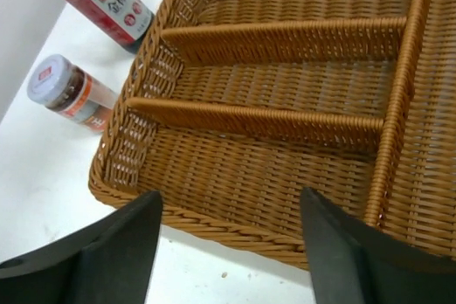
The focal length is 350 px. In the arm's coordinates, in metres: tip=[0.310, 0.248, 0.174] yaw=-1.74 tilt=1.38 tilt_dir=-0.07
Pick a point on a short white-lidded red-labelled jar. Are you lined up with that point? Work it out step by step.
Short white-lidded red-labelled jar: pixel (58, 86)
Spot straight below the gripper: (299, 240)
Gap right in the image ≈ -0.248 m
Gap up in the image ≈ 0.193 m
Image right, in the arm's axes = (cos(yaw), sin(yaw)) = (cos(-1.74), sin(-1.74)) = (-0.168, -0.986)
Image up, in the arm's axes = (-sin(yaw), cos(yaw)) = (0.986, -0.168)
Move = gap right × image right + gap up × image up = -0.248 × (-0.168, -0.986) + 0.193 × (0.986, -0.168) = (0.232, 0.212) m
Target = tip + move = (0.310, 0.248) + (0.232, 0.212) = (0.542, 0.460) m
Length of the move = √(0.232² + 0.212²) = 0.314 m
Lined up (within 0.02 m)? 0.314 ≥ 0.02, so no
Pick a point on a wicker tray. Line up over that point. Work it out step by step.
Wicker tray: pixel (270, 81)
Spot straight below the gripper: (299, 240)
Gap right in the image ≈ -0.030 m
Gap up in the image ≈ 0.173 m
Image right, in the arm's axes = (cos(yaw), sin(yaw)) = (cos(-1.74), sin(-1.74)) = (-0.168, -0.986)
Image up, in the arm's axes = (-sin(yaw), cos(yaw)) = (0.986, -0.168)
Move = gap right × image right + gap up × image up = -0.030 × (-0.168, -0.986) + 0.173 × (0.986, -0.168) = (0.176, 0.001) m
Target = tip + move = (0.310, 0.248) + (0.176, 0.001) = (0.486, 0.249) m
Length of the move = √(0.176² + 0.001²) = 0.176 m
Lined up before moving (within 0.02 m)? 0.176 ≥ 0.02, so no
